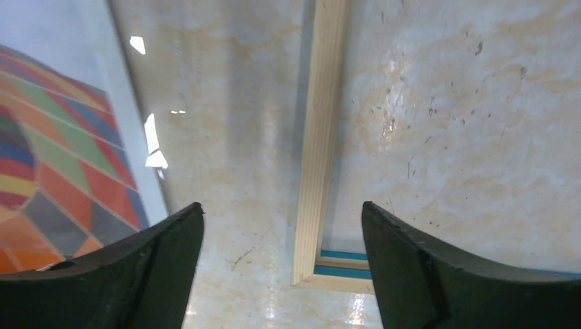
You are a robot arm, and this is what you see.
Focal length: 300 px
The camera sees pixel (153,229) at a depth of 10.4cm.
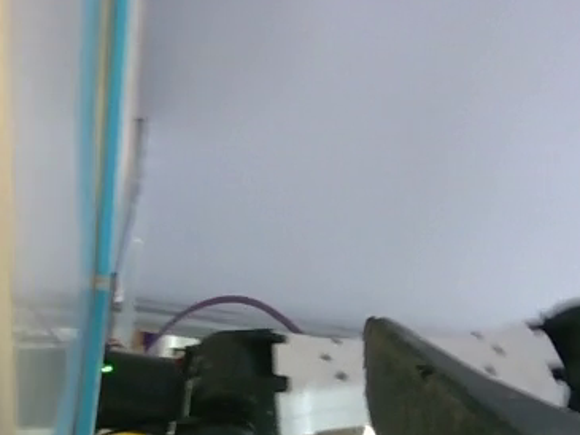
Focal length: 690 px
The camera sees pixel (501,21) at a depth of 69.0cm.
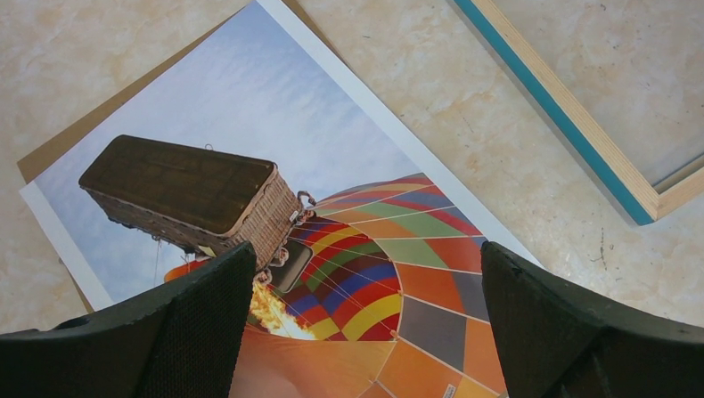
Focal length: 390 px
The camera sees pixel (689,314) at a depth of 26.6cm.
